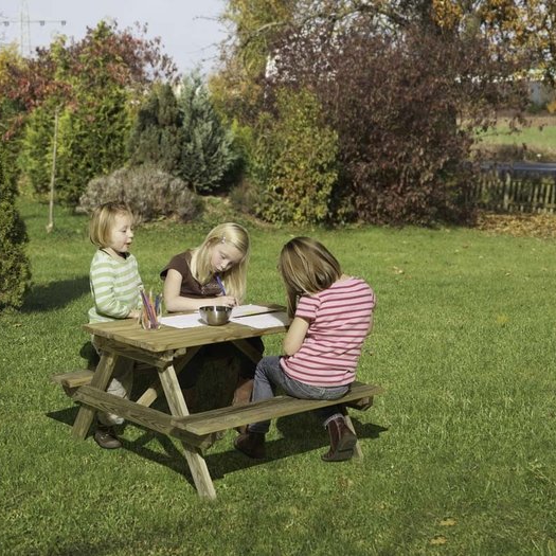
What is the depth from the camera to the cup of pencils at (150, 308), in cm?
502.7
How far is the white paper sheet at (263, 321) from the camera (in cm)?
545.7
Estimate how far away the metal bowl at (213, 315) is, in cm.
511.3
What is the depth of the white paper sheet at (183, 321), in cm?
530.9
